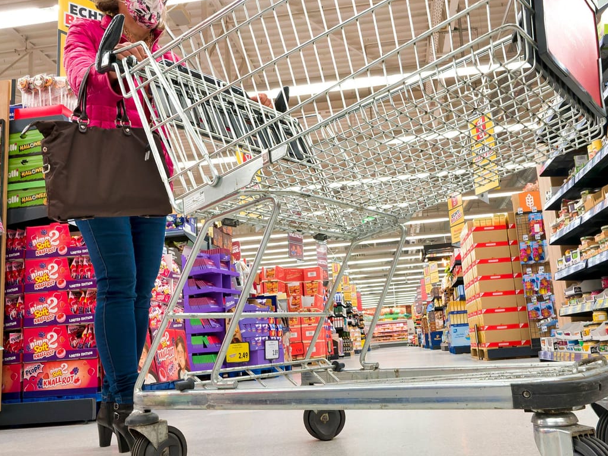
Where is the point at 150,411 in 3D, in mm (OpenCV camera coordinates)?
(-408, 494, 1715)

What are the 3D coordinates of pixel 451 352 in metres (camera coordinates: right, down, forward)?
(2.61, 2.20, 10.61)

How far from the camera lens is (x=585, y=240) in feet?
13.7

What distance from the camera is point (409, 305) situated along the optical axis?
39.9 metres

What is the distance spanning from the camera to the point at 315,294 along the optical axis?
9606 millimetres

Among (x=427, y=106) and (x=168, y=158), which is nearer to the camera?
(x=427, y=106)

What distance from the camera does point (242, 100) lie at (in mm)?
1684

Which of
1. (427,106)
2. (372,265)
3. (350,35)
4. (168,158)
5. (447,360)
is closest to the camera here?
(427,106)

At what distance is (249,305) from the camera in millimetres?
6025

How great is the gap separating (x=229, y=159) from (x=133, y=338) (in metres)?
0.81

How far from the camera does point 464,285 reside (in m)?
9.14

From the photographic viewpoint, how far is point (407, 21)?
1185cm

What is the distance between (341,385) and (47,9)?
26.3ft

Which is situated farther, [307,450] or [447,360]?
[447,360]

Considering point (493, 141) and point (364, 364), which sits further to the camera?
point (364, 364)

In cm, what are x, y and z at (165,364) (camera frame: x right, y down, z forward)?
(-86, 86, 397)

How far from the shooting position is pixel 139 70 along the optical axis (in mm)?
1636

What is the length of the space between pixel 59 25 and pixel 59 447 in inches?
120

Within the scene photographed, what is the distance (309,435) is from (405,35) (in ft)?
36.5

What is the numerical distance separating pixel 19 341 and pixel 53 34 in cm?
1030

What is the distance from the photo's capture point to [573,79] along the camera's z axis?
1.23 meters

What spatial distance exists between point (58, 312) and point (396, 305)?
3900 centimetres

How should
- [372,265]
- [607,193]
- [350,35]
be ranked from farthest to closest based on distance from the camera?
[372,265] > [350,35] > [607,193]
